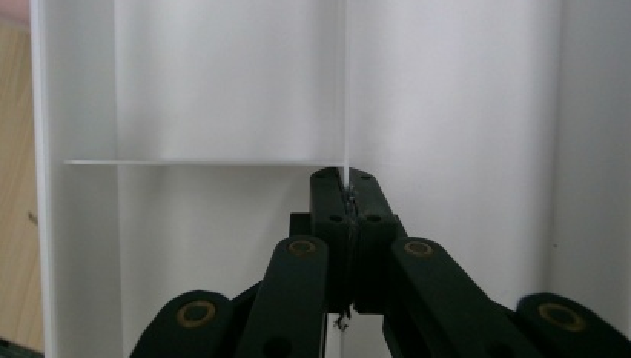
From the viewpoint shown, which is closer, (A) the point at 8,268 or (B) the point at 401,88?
(B) the point at 401,88

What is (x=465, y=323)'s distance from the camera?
0.178 ft

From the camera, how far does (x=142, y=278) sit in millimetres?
181

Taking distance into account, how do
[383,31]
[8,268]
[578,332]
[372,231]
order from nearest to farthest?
[578,332]
[372,231]
[383,31]
[8,268]

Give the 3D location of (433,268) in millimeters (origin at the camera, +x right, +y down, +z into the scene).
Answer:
(24, 18, 69)

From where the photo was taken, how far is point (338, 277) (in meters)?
0.086

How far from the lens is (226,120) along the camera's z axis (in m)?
0.178

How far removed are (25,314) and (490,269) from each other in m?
0.366

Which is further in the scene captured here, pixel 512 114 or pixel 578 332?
pixel 512 114

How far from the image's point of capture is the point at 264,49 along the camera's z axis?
0.176 metres

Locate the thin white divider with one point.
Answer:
(343,88)

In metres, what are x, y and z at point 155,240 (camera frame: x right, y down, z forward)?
(-0.087, 0.033, 0.180)

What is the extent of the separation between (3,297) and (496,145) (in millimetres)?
397

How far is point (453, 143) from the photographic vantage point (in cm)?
17.7

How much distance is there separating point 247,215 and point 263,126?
0.048m

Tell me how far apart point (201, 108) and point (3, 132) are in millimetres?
218

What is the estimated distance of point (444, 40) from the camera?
17.5cm

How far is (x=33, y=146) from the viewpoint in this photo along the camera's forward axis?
271 mm
